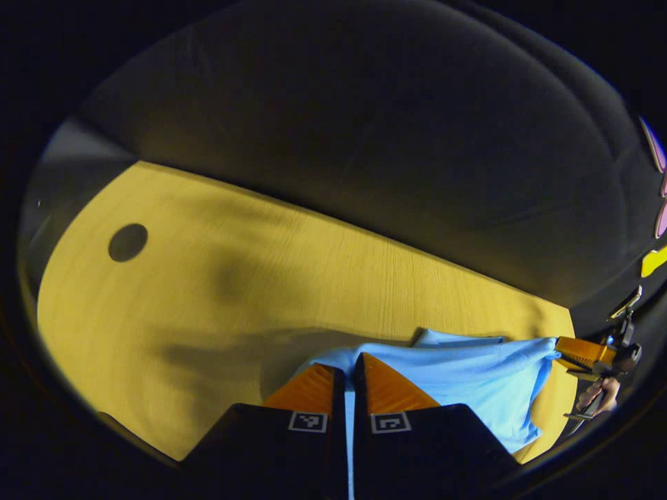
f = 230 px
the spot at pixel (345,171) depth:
17 centimeters
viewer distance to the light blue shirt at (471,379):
16 centimeters
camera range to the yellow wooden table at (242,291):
19 centimeters
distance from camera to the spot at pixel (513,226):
17 centimeters
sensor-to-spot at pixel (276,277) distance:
21 centimeters
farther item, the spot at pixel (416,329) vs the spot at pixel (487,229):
The spot at pixel (416,329)
